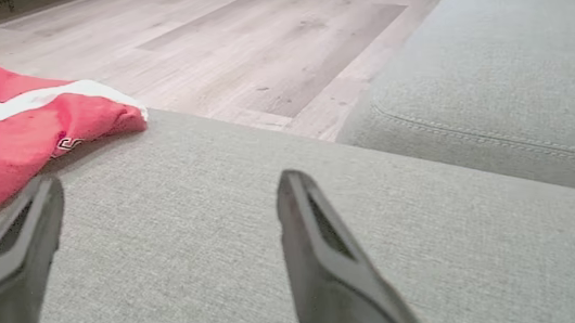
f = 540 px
How far from the camera would you say the spot at pixel [4, 238] is?
(A) 17.2 cm
(B) 7.9 cm
(C) 1.6 cm
(D) 3.6 cm
B
In this picture, how far from the camera is the spot at pixel [560, 298]?
(A) 28.4 cm
(B) 48.2 cm
(C) 16.7 cm
A
So how far away from us is the spot at pixel [142, 73] in this picture?
(A) 78.7 cm
(B) 112.4 cm
(C) 160.6 cm
C
Tell me how far into the scene the spot at pixel [140, 211] sits, measured from the camera.
(A) 12.3 cm
(B) 7.6 cm
(C) 32.3 cm
(D) 19.9 cm
C
how far the spot at pixel [140, 211] from the spot at pixel [142, 73]
(A) 69.4 cm
(B) 136.6 cm
(C) 35.3 cm
B
